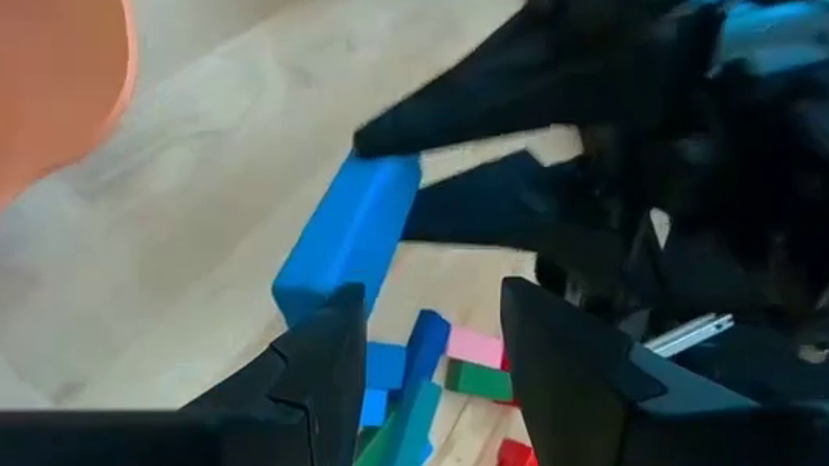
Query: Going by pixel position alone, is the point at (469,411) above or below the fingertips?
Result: below
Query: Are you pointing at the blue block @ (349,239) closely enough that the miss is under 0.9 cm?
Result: no
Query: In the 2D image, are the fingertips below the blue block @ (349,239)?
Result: yes
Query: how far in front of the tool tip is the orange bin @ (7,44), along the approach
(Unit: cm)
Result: 8.7 cm
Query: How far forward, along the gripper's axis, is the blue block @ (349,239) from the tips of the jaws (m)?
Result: 0.015 m
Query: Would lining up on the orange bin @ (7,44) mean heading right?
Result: no
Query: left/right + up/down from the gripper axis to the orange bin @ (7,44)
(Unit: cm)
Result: left 14.0 cm / up 5.4 cm
